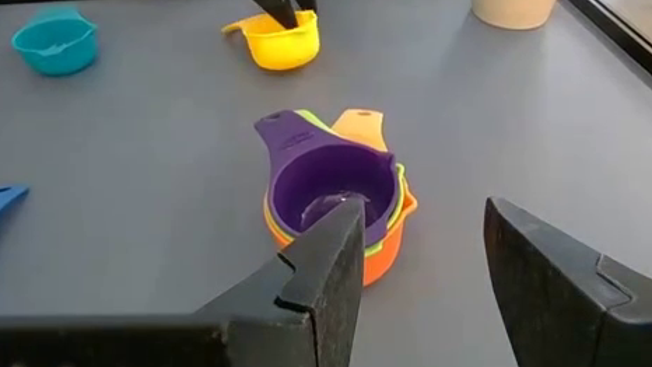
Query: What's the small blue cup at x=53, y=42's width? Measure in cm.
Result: 7.1 cm
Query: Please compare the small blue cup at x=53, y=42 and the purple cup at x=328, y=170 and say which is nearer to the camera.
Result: the purple cup
